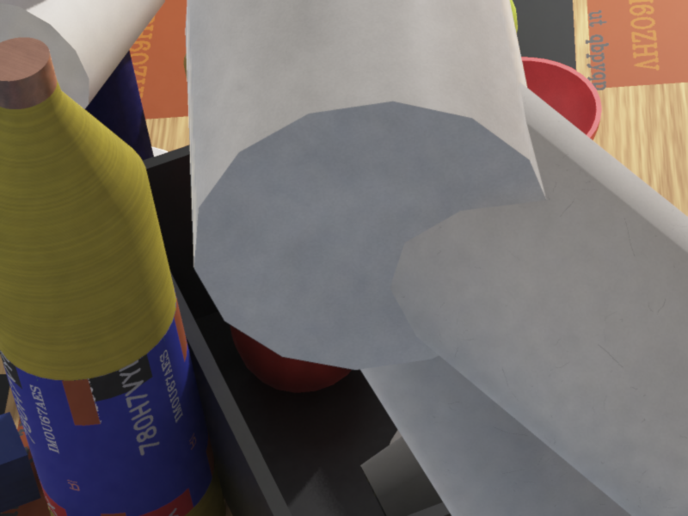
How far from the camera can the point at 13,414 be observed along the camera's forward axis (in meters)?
1.315

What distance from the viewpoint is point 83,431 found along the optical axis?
113.3cm

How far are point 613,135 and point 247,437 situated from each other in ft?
1.314

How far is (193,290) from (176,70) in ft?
0.763

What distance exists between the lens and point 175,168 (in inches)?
50.13

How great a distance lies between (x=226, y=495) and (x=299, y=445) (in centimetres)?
5.4

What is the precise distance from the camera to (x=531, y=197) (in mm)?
679

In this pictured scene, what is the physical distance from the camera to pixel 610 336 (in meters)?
0.672

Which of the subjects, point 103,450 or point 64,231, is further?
point 103,450

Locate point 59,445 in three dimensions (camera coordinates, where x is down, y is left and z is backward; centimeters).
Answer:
(9.0, 13.6, -114.6)

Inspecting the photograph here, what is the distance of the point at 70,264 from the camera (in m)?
1.060

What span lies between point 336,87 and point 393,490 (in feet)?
1.636

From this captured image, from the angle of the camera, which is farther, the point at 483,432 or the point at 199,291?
the point at 199,291

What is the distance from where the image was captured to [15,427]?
1.259 m

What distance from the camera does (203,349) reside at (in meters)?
1.163

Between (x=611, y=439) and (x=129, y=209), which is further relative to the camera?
(x=129, y=209)

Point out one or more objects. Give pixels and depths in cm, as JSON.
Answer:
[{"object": "bottle", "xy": [92, 311], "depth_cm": 108.1}]

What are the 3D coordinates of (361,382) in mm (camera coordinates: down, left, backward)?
(67, -10, -1297)
